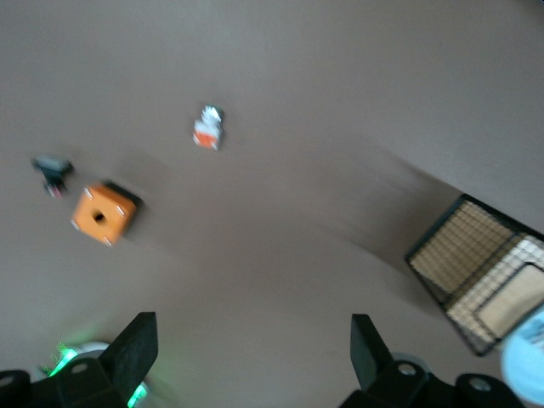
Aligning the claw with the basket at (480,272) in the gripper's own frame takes 0.295 m to the right and 0.053 m down.
